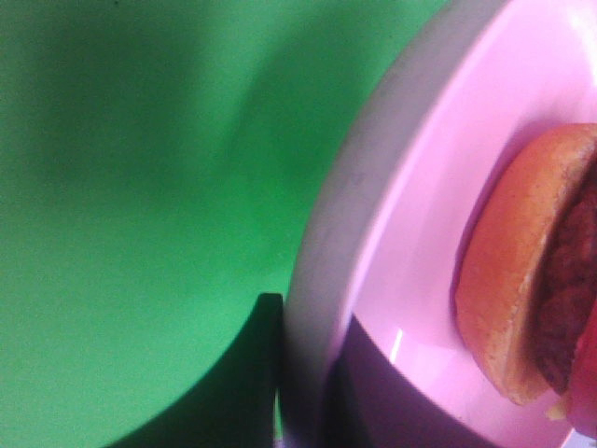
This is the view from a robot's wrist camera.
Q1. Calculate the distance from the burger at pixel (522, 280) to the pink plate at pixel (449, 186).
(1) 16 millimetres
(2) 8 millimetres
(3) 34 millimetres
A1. 3

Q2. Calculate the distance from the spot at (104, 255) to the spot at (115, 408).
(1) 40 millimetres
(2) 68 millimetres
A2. 2

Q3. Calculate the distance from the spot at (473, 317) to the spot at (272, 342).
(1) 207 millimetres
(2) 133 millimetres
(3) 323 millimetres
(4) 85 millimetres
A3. 4

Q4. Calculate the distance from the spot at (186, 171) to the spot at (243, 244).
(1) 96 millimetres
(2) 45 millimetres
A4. 2

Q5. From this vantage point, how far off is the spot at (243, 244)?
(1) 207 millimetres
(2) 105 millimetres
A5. 1

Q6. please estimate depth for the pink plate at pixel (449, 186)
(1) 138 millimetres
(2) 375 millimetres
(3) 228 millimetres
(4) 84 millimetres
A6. 1

